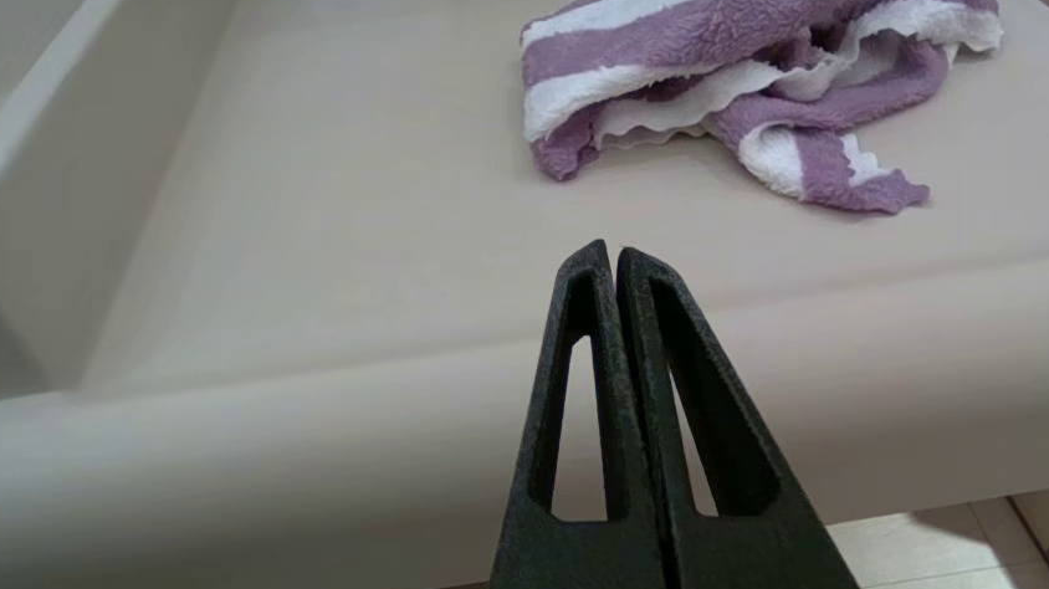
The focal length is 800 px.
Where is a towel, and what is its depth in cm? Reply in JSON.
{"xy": [752, 27], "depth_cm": 26.2}
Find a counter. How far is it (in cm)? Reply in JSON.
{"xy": [361, 164], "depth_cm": 29.0}
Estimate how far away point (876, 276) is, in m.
0.235
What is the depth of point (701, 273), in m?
0.240
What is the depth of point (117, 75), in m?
0.281
